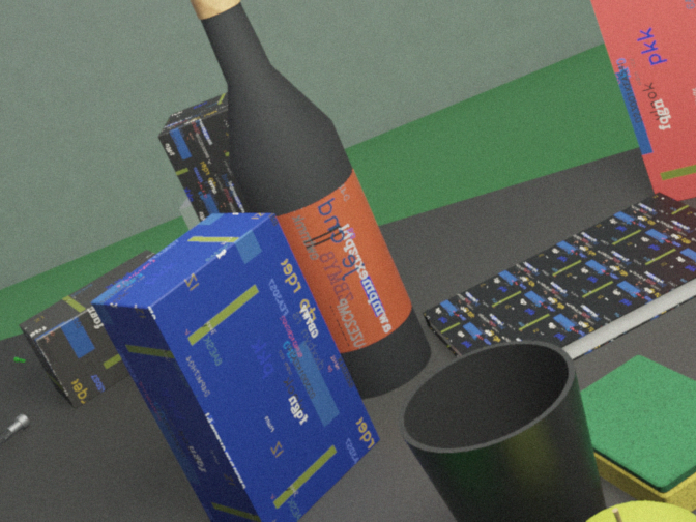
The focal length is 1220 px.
[INFO] the bolt at (x=15, y=428) depth from viewpoint: 1039 mm
[INFO] camera depth of the book at (x=600, y=281): 845 mm
[INFO] nearer the camera, point (x=651, y=505) or the sponge at (x=671, y=434): Point (x=651, y=505)
